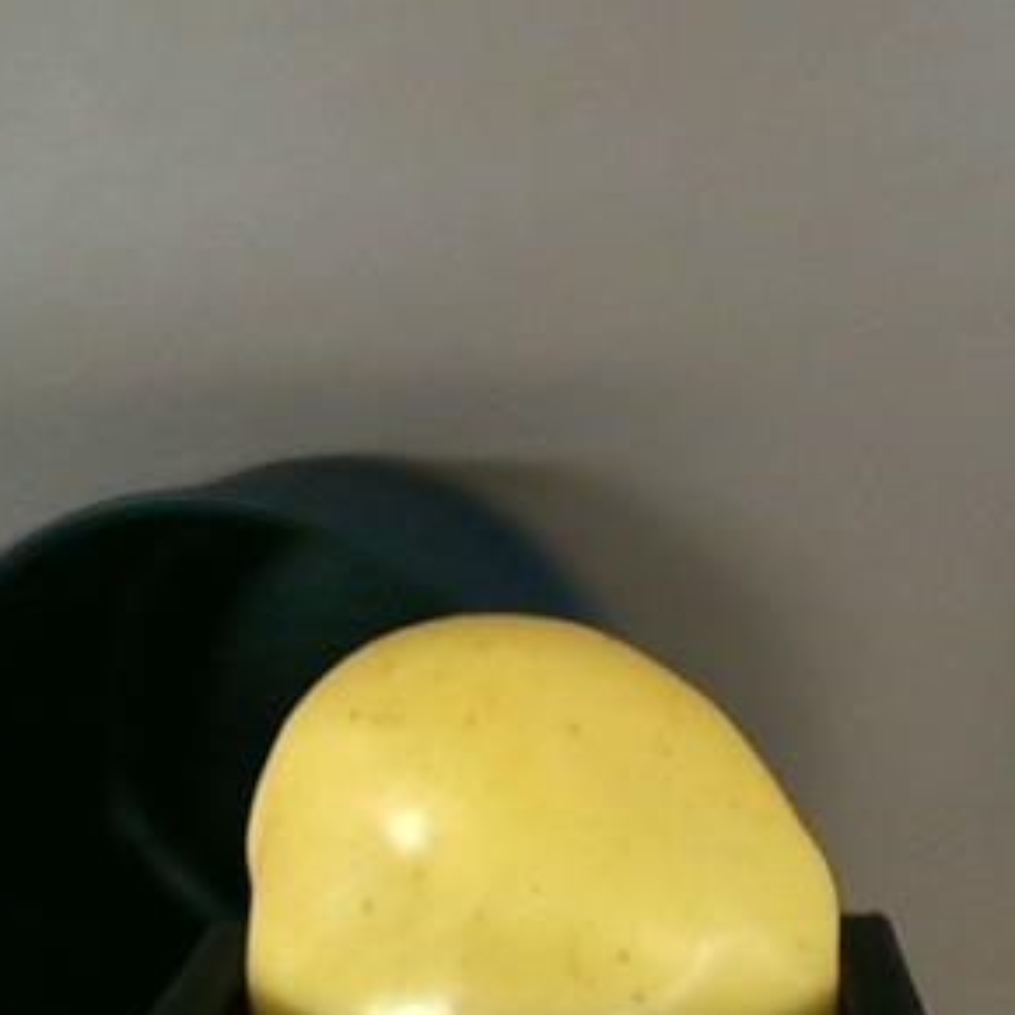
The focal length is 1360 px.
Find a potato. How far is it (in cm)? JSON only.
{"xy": [533, 946], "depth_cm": 13.1}
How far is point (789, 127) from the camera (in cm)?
33.4
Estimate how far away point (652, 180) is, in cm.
34.1
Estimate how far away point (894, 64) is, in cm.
32.7
